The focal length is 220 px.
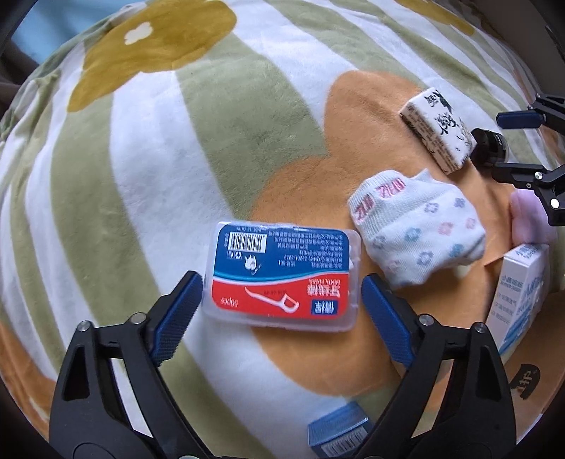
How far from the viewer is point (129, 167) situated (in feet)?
0.42

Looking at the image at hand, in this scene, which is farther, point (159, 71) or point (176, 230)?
point (159, 71)

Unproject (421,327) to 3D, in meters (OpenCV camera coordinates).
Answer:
(0.053, 0.038, 0.062)

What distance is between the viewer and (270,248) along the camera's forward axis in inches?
3.93

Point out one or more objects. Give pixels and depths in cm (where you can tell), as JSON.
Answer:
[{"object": "small blue box", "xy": [339, 434]}, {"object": "clear dental-floss box", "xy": [283, 275]}, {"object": "white tissue pack", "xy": [438, 128], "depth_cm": 12.3}, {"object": "rolled white flowered sock", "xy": [420, 232], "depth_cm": 8.9}, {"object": "white-blue carton", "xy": [523, 293]}]

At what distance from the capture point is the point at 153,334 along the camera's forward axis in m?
0.06

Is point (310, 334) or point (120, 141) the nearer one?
point (310, 334)

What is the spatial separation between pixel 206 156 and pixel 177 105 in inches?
2.74

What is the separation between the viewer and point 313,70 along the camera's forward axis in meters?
0.15

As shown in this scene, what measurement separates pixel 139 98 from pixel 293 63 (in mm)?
154

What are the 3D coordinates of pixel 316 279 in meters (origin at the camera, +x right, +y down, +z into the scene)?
(0.017, 0.024, 0.095)

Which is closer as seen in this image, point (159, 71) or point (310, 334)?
point (310, 334)

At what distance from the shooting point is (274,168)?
0.418 ft

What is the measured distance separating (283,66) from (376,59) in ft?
0.32

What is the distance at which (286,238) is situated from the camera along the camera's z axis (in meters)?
0.10

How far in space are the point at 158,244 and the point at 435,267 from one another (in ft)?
0.49

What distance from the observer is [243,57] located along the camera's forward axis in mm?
165

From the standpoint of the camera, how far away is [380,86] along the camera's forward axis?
0.473ft
